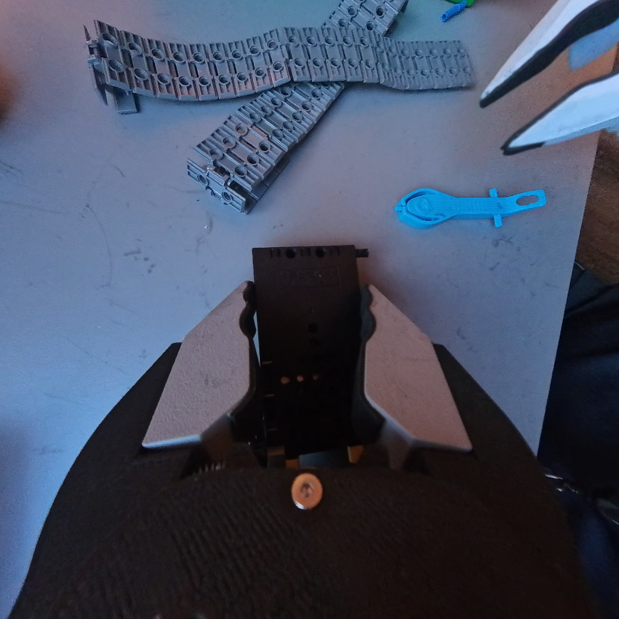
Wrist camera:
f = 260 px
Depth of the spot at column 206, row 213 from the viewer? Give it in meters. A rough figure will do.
0.16 m
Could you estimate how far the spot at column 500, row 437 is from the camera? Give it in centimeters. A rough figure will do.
6 cm
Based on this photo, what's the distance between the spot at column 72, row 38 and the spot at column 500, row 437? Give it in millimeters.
288 mm
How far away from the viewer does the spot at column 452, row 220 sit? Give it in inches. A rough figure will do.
7 in
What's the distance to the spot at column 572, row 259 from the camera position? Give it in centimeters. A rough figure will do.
20 cm
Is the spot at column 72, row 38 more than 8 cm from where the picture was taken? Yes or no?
yes
